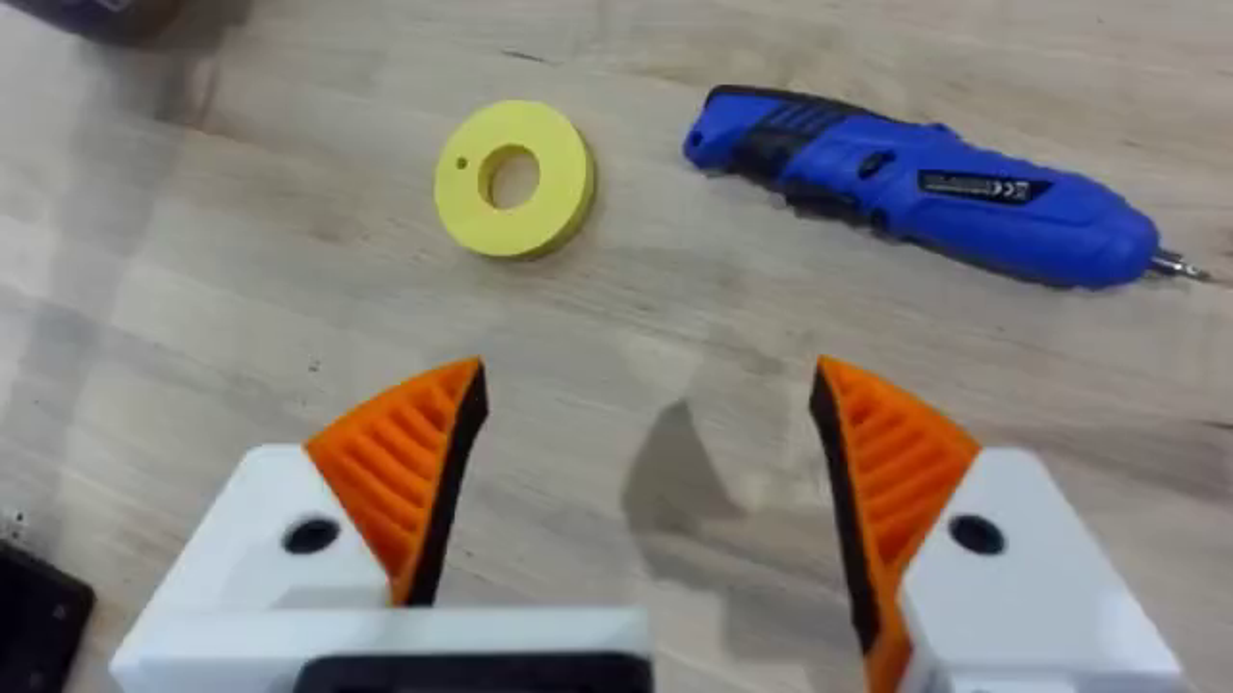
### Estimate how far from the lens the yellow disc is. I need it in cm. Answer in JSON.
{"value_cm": 38.8}

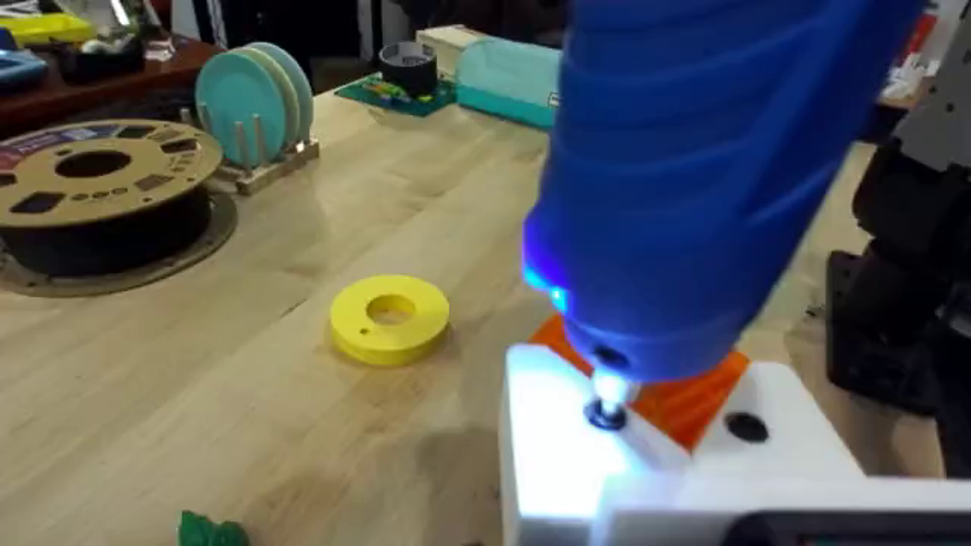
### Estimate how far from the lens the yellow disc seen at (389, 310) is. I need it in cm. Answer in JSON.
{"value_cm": 43.2}

